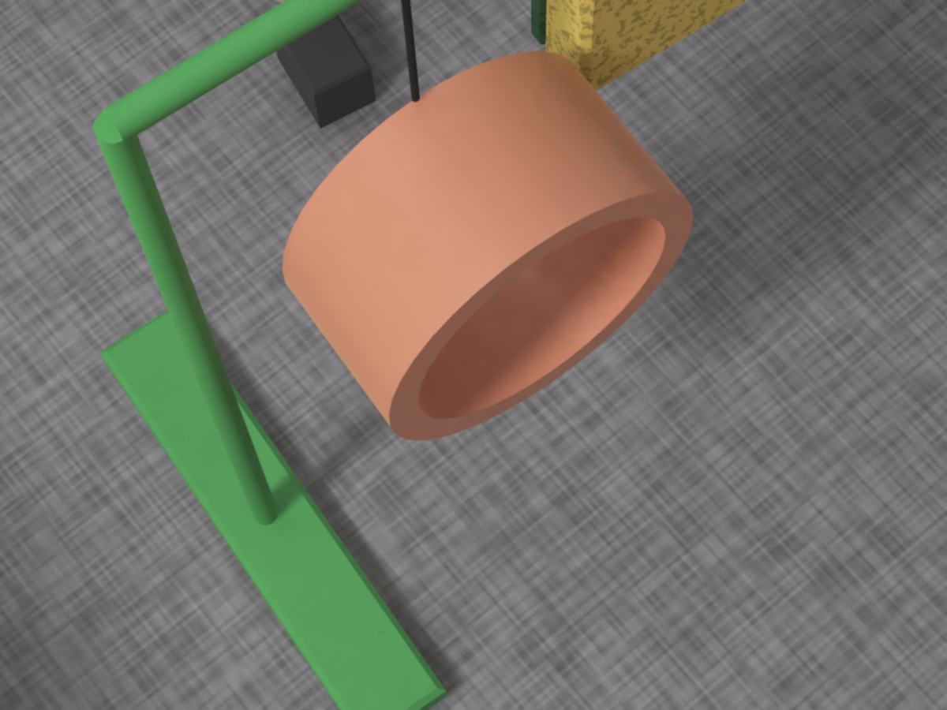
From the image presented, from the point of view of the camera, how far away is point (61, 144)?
0.702 meters

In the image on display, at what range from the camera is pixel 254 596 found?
0.637 m

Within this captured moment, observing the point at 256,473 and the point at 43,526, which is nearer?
the point at 256,473

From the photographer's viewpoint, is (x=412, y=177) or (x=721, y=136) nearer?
(x=412, y=177)

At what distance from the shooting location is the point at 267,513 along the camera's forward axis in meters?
0.624

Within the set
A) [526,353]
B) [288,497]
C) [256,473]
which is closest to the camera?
[526,353]

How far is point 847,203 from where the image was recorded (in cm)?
68.5

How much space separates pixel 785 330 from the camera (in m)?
0.668

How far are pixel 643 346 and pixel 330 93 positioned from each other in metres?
0.138

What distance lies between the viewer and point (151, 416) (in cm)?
64.9

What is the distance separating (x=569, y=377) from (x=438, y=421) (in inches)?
6.25

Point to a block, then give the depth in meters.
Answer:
[329,72], 0.681 meters

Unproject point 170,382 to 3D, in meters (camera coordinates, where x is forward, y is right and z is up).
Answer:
(0.653, -0.100, -0.009)

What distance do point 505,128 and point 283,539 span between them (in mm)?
210

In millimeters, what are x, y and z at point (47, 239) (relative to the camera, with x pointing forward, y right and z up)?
(688, -147, 40)

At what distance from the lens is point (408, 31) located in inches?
17.33

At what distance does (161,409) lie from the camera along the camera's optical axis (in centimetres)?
64.9

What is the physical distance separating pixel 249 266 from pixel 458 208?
0.768 feet
